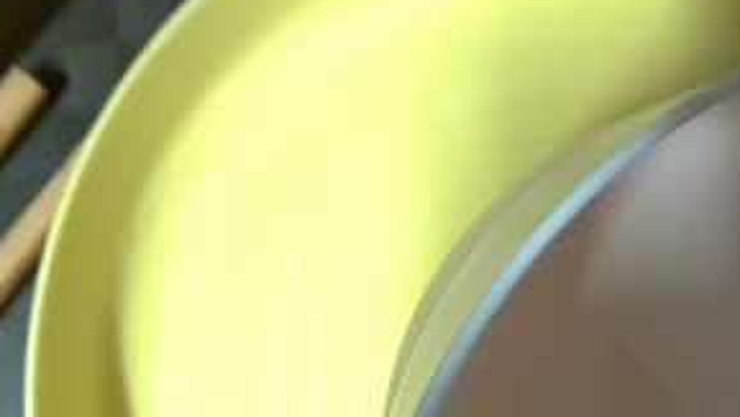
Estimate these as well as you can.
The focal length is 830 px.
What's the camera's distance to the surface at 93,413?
The depth is 14.7 cm.

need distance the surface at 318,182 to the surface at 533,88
I'd say 4.4 cm.

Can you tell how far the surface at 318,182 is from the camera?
Roughly 15.6 cm.

